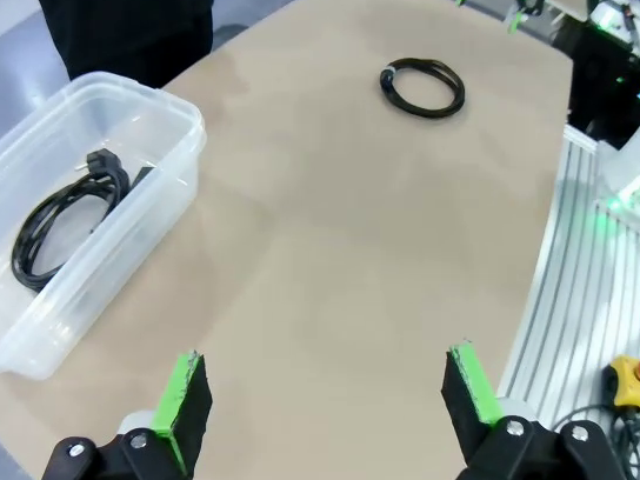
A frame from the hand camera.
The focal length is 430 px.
Give the depth of the point at x=628, y=241 relative to the camera. In centimeters, please. Answer in a sentence. -> The point at x=628, y=241 sits 73.5 cm from the camera.
What depth does the camera see the point at x=102, y=187 at, in centimeters? Answer in a sentence. -> The point at x=102, y=187 appears at a camera distance of 45.8 cm.
I'd like the distance from the camera to the point at x=91, y=225. In centimeters, please. Answer in a sentence. -> Seen from the camera, the point at x=91, y=225 lies at a depth of 45.0 cm.
